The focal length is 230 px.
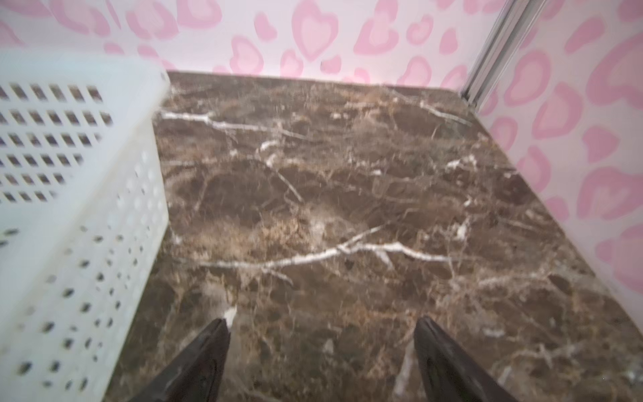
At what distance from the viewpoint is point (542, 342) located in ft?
0.505

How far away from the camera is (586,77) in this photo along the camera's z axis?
10.26 inches

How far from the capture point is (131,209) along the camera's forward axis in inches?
4.87

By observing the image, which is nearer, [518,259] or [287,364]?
[287,364]

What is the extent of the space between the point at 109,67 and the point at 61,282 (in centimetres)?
11.7

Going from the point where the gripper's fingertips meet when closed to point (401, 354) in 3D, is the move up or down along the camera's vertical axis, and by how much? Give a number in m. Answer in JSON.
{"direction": "down", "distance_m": 0.041}

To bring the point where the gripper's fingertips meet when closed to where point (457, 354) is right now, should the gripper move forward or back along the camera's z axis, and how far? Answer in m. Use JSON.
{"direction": "back", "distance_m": 0.024}

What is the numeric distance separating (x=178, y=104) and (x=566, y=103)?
0.497 m

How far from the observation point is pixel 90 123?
5.82 inches

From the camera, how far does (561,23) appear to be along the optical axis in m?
0.286

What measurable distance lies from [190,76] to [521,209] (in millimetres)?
466

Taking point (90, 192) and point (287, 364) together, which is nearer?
point (90, 192)

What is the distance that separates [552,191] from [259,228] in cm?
36.8

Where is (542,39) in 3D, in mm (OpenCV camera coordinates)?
(304, -207, 308)

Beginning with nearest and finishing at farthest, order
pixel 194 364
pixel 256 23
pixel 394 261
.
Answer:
pixel 194 364, pixel 394 261, pixel 256 23

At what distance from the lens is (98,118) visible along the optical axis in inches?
5.66

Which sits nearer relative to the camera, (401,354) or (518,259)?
(401,354)

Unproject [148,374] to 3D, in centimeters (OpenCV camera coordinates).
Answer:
(-9.8, 9.2, 12.8)

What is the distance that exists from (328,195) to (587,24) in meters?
0.356

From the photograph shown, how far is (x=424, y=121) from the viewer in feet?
1.039

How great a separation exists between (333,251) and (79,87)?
0.630ft

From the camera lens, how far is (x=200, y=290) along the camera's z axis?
157mm

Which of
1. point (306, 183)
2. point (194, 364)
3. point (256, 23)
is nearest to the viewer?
point (194, 364)

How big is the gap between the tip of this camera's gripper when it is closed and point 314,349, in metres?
0.060

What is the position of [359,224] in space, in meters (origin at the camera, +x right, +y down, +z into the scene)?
(0.035, 0.020, 0.203)

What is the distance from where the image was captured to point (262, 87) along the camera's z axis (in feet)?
1.134

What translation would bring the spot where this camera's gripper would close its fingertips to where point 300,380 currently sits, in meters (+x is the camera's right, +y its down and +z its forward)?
(-0.010, 0.048, 0.038)
